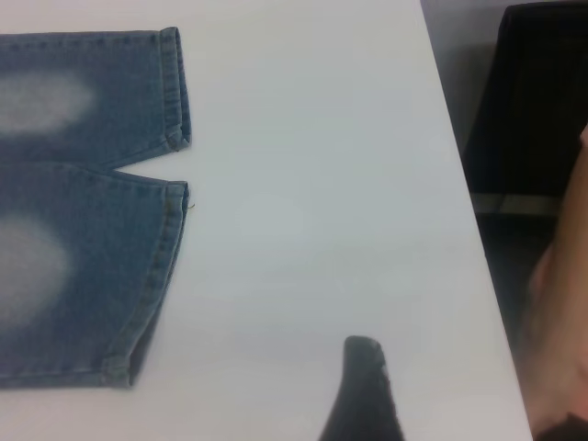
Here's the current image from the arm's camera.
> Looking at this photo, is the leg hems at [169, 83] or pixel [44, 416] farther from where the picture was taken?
leg hems at [169, 83]
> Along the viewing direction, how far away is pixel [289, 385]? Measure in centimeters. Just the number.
39.4
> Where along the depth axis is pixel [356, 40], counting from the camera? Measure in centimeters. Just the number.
58.2
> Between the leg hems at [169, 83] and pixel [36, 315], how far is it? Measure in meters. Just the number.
0.255
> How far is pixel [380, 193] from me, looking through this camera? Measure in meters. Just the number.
0.479
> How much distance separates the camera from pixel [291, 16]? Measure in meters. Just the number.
0.605
